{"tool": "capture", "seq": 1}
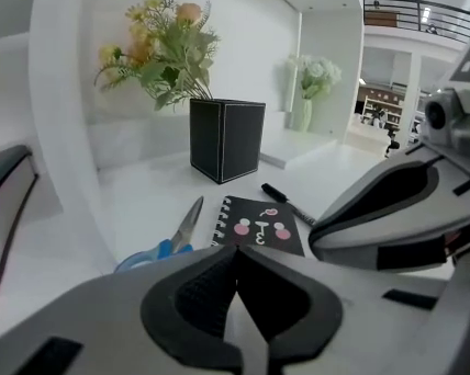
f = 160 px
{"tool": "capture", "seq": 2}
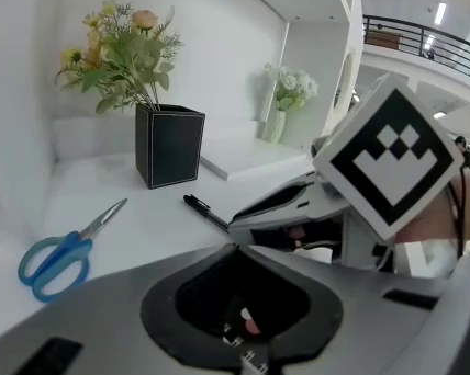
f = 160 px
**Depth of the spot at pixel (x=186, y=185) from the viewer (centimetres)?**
27.5 cm

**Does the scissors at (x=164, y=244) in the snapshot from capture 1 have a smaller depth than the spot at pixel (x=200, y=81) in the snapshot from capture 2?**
yes

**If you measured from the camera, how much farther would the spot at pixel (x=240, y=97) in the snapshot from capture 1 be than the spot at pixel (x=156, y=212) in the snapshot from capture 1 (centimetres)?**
25.0 cm

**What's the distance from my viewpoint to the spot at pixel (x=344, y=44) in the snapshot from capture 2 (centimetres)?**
36.4 cm

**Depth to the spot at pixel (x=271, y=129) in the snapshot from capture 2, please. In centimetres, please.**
59.7 cm

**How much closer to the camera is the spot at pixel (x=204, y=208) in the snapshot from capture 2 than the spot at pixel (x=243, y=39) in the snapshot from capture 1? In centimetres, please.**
12.6 cm

